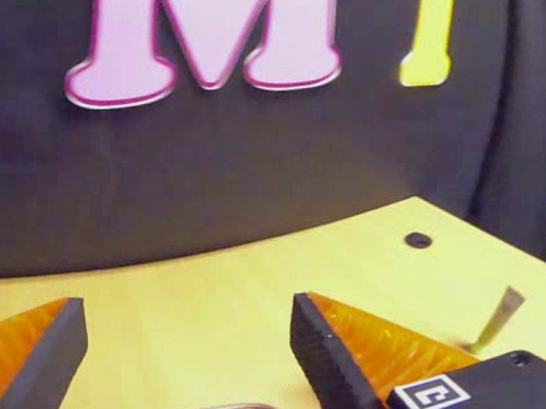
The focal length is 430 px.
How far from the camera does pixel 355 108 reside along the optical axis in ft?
1.932

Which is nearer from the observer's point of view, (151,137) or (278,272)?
(151,137)

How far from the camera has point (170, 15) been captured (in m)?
0.380

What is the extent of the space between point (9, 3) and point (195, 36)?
0.660 feet

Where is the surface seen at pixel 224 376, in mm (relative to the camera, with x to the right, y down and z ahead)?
(-43, 228, 449)

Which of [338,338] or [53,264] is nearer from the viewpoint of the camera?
[338,338]

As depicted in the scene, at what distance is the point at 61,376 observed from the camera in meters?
0.109

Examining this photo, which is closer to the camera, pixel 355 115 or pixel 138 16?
pixel 138 16

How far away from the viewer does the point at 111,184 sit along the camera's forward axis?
18.48 inches

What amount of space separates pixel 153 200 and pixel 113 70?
19.8 centimetres

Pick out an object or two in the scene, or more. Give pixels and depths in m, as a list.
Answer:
- light wooden table [211, 311]: 0.547 m
- small pale tube [500, 317]: 0.478 m

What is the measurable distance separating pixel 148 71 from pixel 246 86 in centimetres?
12.6

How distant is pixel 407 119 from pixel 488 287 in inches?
13.62

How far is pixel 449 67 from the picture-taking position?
0.667m

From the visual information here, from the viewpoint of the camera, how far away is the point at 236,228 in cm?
61.0

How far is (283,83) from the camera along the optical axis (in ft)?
1.657

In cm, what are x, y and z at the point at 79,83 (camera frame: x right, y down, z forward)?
(-19.4, -13.4, 37.3)

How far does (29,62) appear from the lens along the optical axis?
0.336m
